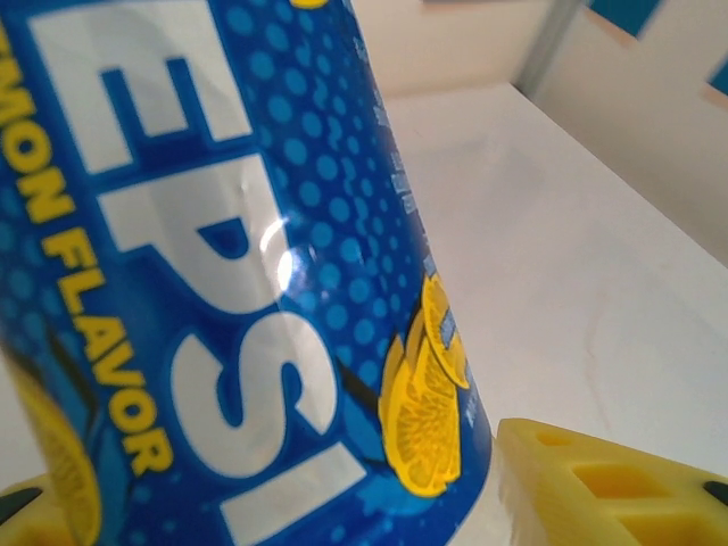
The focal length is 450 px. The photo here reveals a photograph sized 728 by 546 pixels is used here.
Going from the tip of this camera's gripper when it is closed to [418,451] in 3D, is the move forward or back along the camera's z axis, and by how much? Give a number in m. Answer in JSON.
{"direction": "back", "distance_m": 0.028}

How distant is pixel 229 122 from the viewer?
0.185 feet

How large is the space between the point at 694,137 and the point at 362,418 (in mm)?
718

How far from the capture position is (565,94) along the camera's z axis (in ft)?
2.386

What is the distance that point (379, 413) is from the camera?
64 millimetres

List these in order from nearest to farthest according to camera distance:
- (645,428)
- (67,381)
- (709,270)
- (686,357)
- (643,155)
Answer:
1. (67,381)
2. (645,428)
3. (686,357)
4. (709,270)
5. (643,155)

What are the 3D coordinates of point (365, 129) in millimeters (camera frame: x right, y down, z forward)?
(0, -23, 70)

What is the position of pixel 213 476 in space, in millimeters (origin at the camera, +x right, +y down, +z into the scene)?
(-19, 25, 55)

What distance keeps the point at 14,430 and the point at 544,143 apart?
2.186 feet

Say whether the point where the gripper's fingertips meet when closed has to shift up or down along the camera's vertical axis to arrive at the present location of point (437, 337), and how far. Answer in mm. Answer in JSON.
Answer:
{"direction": "up", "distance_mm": 24}

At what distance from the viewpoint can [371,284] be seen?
6.5 centimetres

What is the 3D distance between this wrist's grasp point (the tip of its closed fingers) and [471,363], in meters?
0.315

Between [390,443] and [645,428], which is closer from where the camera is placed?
[390,443]

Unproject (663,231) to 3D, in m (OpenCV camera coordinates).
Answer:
(0.381, -0.052, 0.565)

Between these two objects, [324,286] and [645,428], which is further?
[645,428]

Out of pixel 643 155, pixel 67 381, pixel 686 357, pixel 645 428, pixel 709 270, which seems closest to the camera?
pixel 67 381

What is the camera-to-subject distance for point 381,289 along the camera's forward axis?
0.066m

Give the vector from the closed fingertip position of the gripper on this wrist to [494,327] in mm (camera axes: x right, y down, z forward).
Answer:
(120, 17, 327)

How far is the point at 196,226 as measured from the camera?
0.055m

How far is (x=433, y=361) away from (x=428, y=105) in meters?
0.632

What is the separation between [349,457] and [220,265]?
1.21 inches

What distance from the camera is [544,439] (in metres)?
0.078

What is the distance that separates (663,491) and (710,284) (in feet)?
1.914

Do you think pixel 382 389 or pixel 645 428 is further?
pixel 645 428

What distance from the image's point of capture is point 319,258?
0.062 meters

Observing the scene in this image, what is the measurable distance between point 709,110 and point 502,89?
28.1cm

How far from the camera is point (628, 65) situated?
24.99 inches
